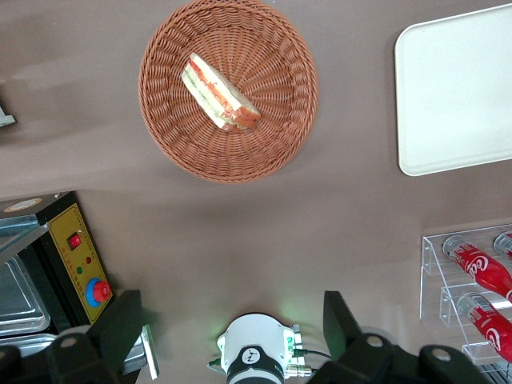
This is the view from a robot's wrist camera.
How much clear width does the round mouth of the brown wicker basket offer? 0.273 m.
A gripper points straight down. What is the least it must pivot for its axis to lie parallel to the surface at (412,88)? 90 degrees.
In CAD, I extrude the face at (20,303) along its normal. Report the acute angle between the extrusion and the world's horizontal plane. 85 degrees.
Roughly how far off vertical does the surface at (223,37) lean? 87 degrees.
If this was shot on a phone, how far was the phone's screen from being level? 21 degrees.
